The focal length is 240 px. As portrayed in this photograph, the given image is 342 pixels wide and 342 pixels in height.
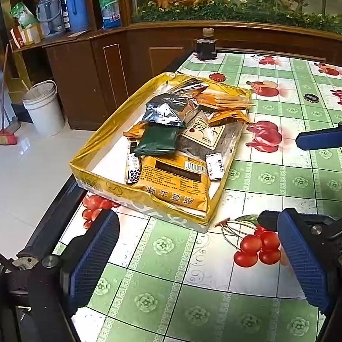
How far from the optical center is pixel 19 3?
1.25 metres

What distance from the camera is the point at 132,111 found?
40.1cm

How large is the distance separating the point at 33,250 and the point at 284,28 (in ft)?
4.64

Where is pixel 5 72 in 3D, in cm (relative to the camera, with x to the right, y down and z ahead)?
(-157.7, -85.0, 172.6)

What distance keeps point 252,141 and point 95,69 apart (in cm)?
135.4

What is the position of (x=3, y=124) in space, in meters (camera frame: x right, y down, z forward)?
(-1.572, -0.372, 1.814)

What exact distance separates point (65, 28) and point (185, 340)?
1816 millimetres

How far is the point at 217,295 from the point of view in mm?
212

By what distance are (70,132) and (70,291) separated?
1944mm

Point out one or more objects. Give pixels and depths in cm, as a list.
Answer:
- round cap [310, 97]: 45.0 cm
- yellow cardboard tray [99, 140]: 33.7 cm
- big orange pack [175, 179]: 28.2 cm
- brown plum pack [205, 136]: 32.7 cm
- dark green pack [156, 140]: 30.2 cm
- white bucket [42, 107]: 164.4 cm

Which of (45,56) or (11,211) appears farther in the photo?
(45,56)

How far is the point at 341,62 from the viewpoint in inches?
41.23

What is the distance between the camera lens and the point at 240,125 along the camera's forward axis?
1.092 ft

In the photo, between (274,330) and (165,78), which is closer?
(274,330)

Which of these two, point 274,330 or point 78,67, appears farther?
point 78,67

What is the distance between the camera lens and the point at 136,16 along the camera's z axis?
1.29 metres

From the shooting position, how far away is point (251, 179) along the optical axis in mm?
314

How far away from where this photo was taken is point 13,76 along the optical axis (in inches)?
68.98
